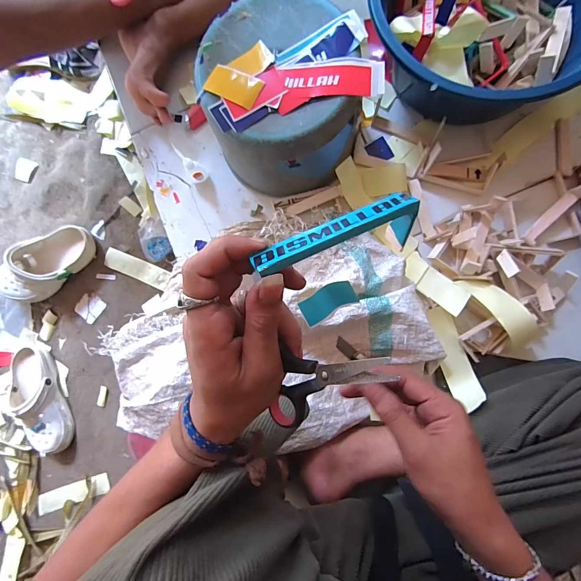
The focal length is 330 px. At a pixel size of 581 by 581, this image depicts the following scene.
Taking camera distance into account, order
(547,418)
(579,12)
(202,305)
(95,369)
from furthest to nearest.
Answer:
1. (95,369)
2. (579,12)
3. (547,418)
4. (202,305)

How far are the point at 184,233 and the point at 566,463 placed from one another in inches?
25.69

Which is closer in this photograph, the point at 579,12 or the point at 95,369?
the point at 579,12

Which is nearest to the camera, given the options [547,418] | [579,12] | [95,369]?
[547,418]

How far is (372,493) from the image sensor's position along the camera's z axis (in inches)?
18.84

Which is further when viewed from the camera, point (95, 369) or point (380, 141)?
point (95, 369)

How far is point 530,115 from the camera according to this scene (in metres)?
0.550

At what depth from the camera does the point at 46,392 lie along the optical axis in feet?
2.402

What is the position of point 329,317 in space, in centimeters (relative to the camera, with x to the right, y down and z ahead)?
(5.5, 3.8, 46.3)

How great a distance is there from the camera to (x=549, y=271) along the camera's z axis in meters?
0.529

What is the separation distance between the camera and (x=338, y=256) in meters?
0.496

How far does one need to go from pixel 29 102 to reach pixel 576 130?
1106 millimetres

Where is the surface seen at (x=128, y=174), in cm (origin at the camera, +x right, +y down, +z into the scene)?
(-36.2, -26.0, 74.8)

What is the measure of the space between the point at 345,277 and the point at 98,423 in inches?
25.90

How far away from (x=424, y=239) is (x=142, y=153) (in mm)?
546

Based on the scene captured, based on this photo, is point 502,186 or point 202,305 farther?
point 502,186

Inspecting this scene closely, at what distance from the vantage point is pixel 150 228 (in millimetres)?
712

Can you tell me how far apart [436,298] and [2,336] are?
97.2 cm

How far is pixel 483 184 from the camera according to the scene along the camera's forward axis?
1.776 ft

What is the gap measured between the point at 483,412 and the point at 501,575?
0.249m

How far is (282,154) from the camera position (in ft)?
1.503

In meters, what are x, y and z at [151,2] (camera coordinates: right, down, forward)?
(-0.236, -0.491, 0.567)

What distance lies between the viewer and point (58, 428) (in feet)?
2.379
